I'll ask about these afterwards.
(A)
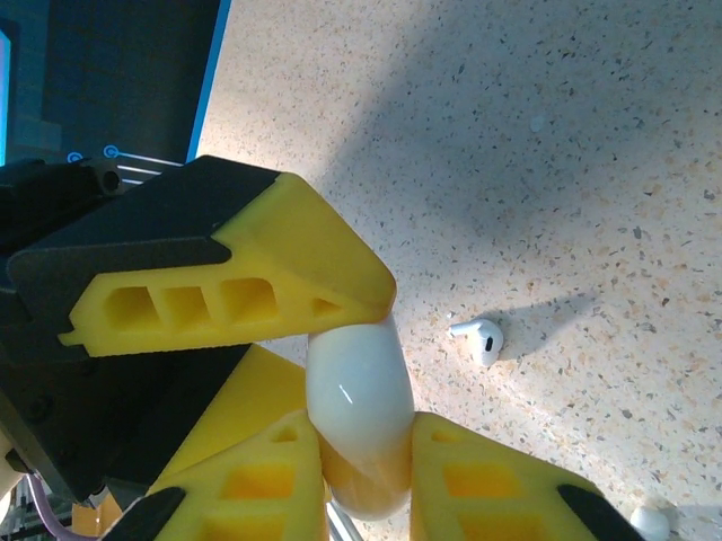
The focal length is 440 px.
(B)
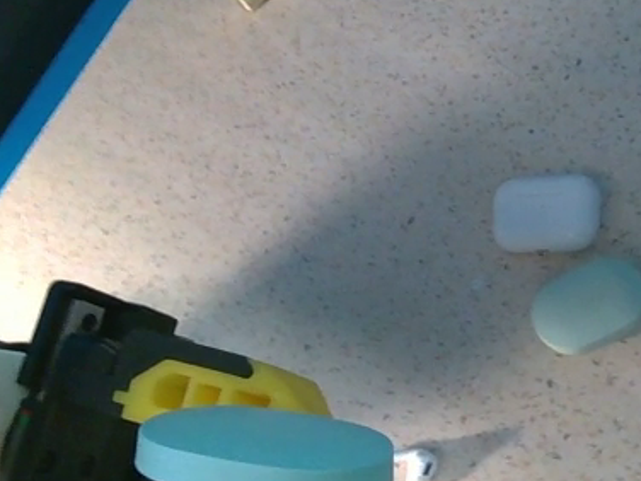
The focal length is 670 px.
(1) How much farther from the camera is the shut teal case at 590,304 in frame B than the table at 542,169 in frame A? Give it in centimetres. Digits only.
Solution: 12
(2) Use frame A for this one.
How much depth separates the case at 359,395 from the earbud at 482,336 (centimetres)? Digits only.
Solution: 13
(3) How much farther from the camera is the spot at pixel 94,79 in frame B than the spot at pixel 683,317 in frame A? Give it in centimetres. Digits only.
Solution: 48
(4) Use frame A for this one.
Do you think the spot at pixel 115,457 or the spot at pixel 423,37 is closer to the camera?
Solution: spot at pixel 115,457
